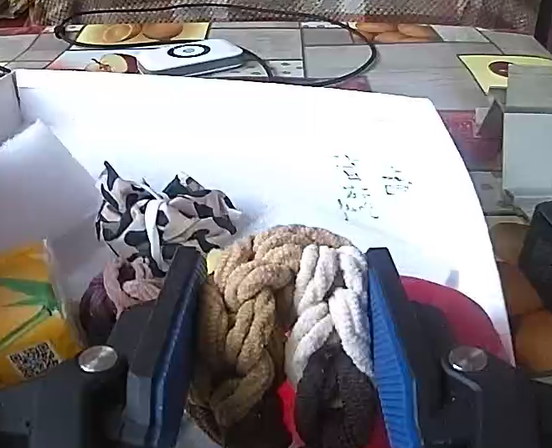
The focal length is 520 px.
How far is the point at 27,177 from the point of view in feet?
0.77

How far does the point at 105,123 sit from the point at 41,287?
0.680 ft

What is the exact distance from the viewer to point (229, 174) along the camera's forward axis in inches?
12.05

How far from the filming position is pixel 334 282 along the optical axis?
109mm

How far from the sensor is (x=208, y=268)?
0.12 m

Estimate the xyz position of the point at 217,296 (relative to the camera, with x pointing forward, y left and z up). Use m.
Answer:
(0.107, 0.012, -0.015)

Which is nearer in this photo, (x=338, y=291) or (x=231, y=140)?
(x=338, y=291)

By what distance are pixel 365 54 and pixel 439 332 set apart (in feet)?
1.46

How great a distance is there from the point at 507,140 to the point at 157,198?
0.21 metres

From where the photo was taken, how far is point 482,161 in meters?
0.33

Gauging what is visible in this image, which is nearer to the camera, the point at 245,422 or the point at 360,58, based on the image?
the point at 245,422

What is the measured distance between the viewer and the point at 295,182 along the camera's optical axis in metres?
0.30

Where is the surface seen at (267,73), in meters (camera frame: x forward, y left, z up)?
(0.448, 0.008, 0.134)

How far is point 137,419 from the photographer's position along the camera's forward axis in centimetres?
7.2

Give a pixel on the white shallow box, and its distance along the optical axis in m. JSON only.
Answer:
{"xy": [255, 122], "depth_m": 0.343}

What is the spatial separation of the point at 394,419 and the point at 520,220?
23.8 cm

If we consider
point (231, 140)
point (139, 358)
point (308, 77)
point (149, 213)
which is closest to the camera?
point (139, 358)

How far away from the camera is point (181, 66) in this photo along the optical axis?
0.44 meters
